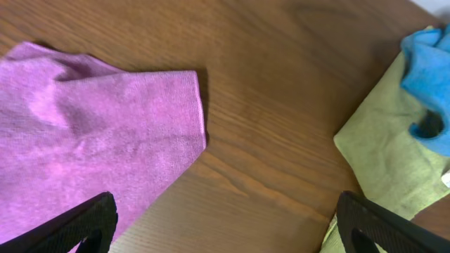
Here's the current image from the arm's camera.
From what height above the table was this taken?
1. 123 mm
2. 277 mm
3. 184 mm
2
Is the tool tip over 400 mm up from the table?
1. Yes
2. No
2
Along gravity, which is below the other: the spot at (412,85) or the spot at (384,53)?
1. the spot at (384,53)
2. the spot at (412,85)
1
